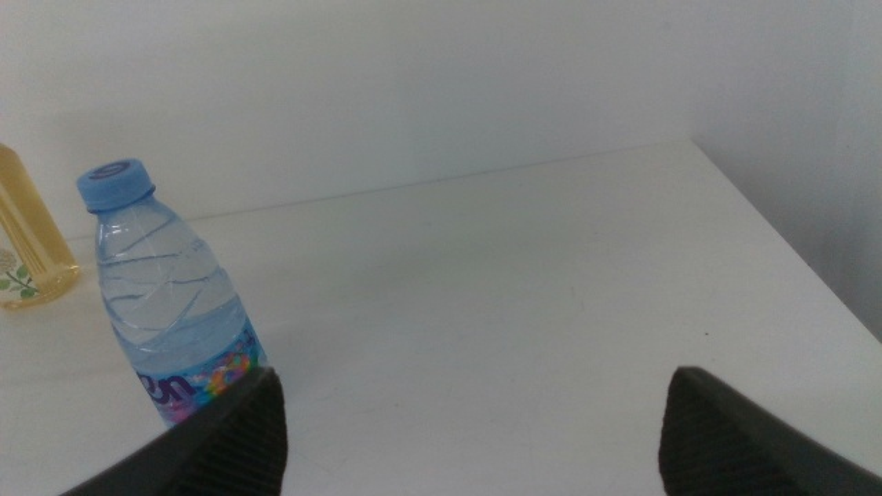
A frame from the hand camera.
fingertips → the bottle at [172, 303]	24.6 centimeters.
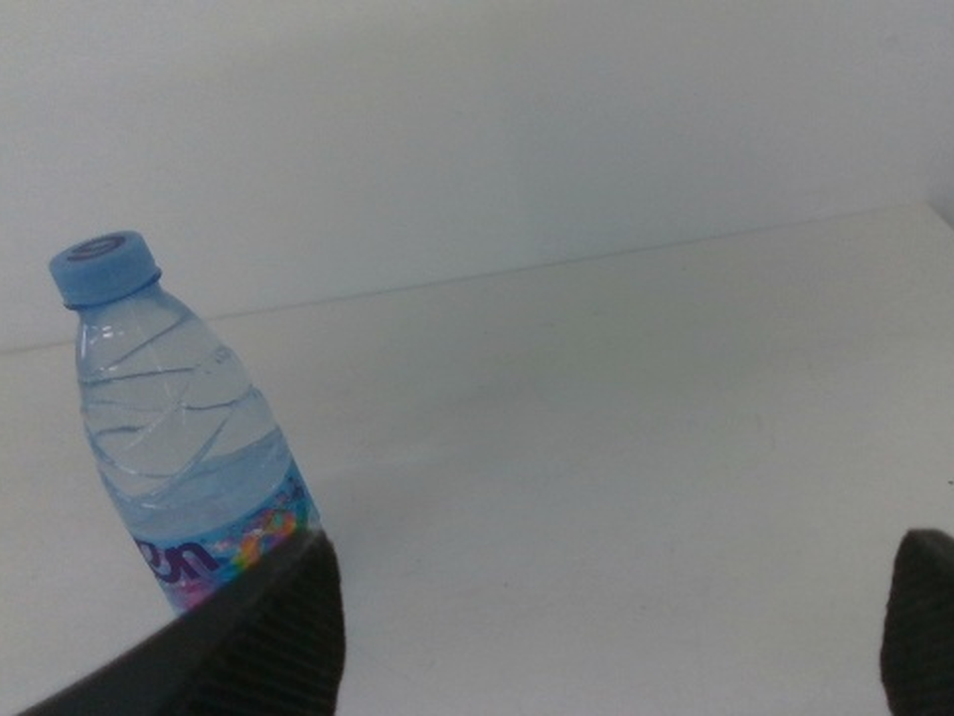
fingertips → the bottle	24.8 centimeters.
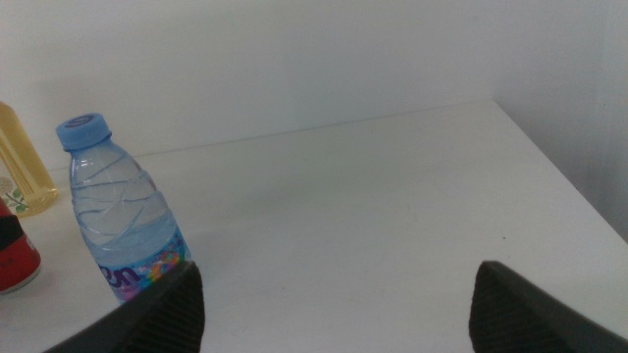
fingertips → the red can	42.5 centimeters.
